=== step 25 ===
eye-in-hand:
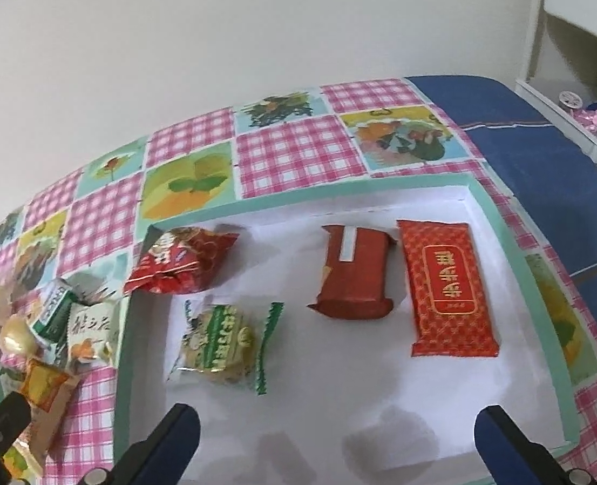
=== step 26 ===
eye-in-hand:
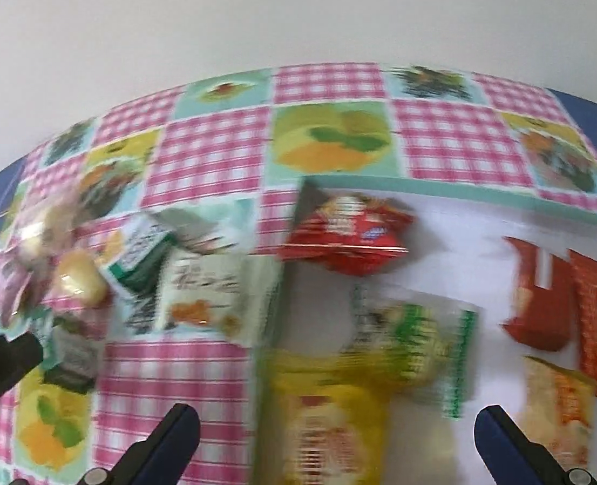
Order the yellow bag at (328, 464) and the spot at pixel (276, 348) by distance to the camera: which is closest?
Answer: yellow bag at (328, 464)
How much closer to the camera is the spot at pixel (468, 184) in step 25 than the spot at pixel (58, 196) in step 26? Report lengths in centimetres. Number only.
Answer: 7.7
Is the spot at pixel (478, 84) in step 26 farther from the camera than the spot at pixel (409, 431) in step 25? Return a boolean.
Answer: true
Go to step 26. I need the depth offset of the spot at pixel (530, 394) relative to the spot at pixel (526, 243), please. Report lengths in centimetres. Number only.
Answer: -4.9
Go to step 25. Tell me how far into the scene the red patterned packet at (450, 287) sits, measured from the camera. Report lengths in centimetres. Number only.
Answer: 21.1
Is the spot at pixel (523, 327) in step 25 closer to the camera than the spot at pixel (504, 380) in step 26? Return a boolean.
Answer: false
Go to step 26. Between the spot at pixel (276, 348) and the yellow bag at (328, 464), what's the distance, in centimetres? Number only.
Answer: 8.0
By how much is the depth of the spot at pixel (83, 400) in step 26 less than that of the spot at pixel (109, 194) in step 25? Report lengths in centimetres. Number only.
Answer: 18.2
